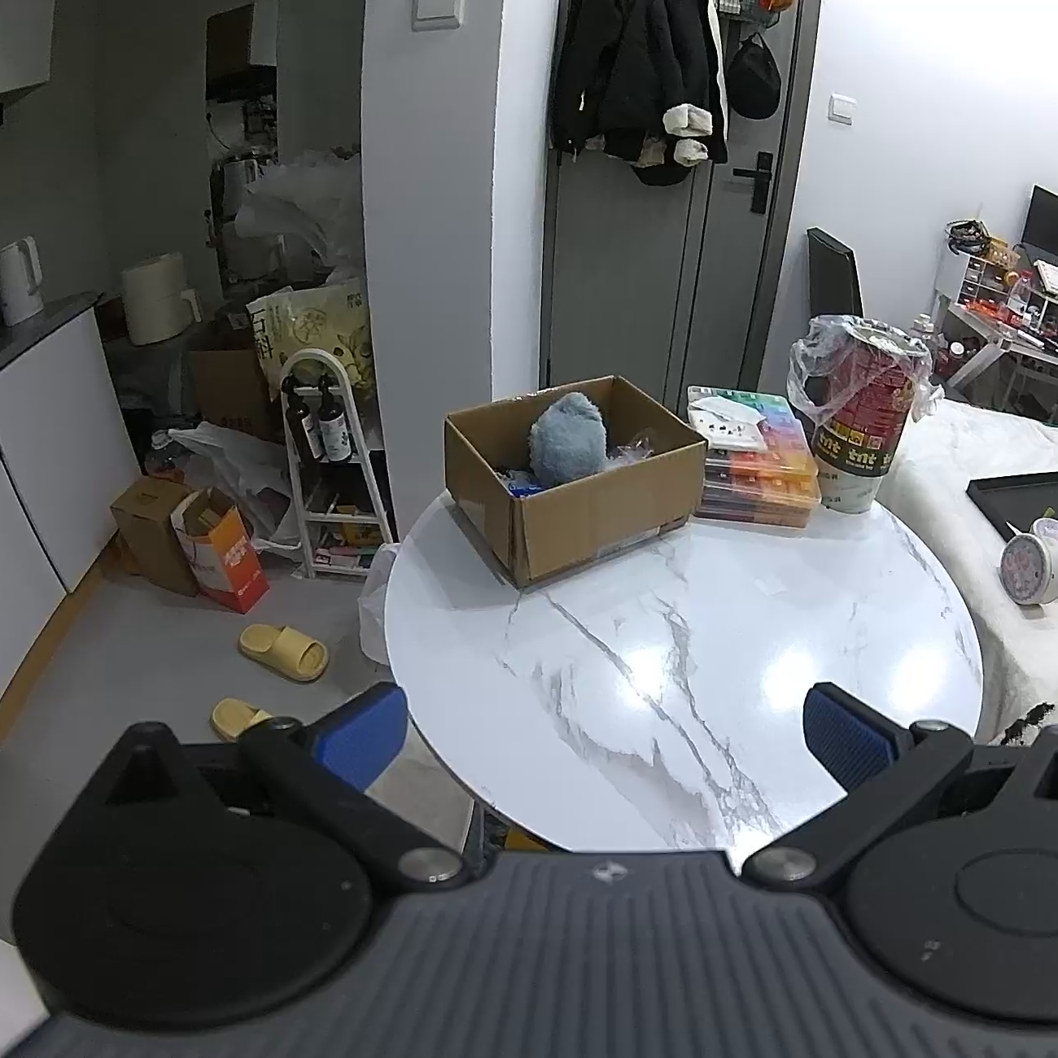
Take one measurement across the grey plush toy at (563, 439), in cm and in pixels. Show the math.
True span ≈ 7.8 cm
Edges: (529, 449), (605, 427)
Span in pixels = √((605 - 529)² + (449 - 427)²) = 79 px
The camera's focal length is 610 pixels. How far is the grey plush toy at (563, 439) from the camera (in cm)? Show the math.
Distance = focal length · true span / span in pixels = 610 · 7.8 / 79 = 60.2 cm
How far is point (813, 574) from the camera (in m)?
0.577
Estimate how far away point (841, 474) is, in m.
0.640
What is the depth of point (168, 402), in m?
1.498
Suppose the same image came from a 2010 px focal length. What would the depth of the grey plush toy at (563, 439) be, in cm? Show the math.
Distance = focal length · true span / span in pixels = 2010 · 7.8 / 79 = 198.5 cm
